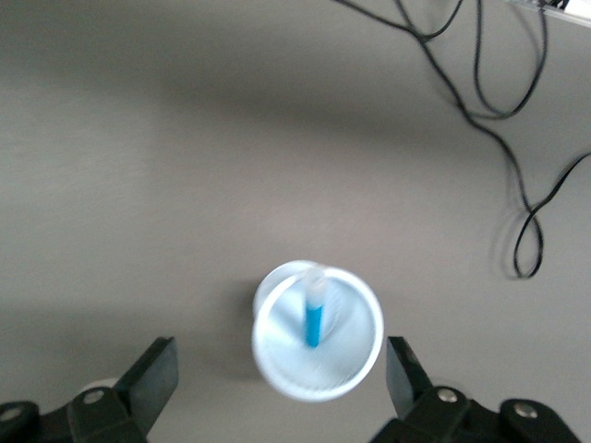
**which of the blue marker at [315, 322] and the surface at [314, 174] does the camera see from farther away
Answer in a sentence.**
The surface at [314, 174] is the farther one.

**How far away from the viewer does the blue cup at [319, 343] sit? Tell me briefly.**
31.8 centimetres or so.

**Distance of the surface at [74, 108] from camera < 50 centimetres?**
Yes.

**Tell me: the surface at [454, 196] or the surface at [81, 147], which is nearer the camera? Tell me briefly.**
The surface at [81, 147].

